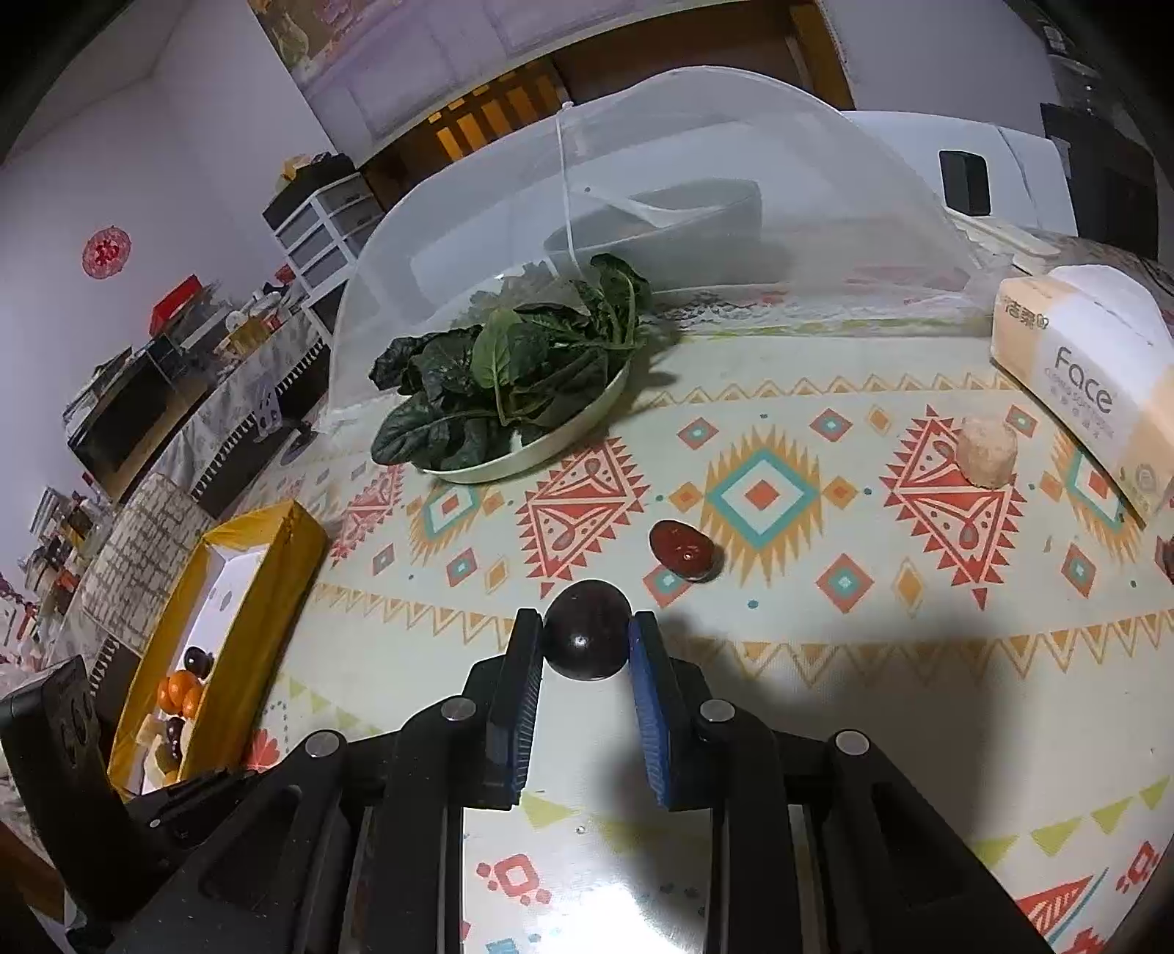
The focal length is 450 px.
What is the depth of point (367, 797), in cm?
6.3
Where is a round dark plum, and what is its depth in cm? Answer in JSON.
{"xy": [587, 627], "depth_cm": 11.9}
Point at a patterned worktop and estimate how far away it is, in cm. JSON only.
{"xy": [808, 676], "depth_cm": 13.1}
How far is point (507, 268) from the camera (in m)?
0.41
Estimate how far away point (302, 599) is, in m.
0.28
